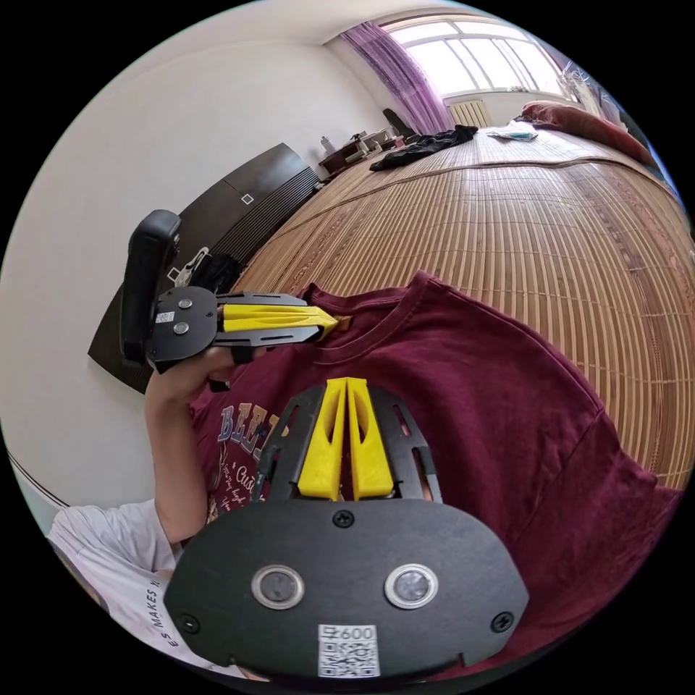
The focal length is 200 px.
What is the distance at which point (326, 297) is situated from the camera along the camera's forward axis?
1.146 ft

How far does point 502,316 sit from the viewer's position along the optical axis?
0.536 feet

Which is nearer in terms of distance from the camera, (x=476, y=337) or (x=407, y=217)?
(x=476, y=337)

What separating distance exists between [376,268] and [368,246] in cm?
9.0

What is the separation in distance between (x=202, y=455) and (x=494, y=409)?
1.748 ft

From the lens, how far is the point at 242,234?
4.640 ft

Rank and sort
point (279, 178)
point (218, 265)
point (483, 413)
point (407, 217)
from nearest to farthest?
point (483, 413)
point (407, 217)
point (218, 265)
point (279, 178)

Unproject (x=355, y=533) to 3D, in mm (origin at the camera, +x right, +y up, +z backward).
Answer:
(2, -45, -39)

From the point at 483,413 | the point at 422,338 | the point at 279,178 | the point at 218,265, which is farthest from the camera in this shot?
the point at 279,178

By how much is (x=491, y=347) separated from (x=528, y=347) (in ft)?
0.117

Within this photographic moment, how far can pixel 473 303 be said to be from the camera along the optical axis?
18.7cm

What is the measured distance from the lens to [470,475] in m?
0.124

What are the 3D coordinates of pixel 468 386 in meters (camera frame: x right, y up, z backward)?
(0.105, -0.027, -0.160)

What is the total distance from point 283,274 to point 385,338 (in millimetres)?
472

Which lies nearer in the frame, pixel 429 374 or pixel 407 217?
pixel 429 374

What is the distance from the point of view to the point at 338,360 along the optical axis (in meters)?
0.261

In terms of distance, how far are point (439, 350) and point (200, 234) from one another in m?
1.884

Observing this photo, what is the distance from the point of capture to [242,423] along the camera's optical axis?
0.321 meters

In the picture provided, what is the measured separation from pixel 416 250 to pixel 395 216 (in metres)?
0.169

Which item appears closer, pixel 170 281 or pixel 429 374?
pixel 429 374

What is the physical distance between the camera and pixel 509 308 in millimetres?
169

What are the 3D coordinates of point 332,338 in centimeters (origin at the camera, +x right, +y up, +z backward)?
(-2.2, 2.3, -28.3)

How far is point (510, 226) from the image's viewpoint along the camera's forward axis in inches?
8.16
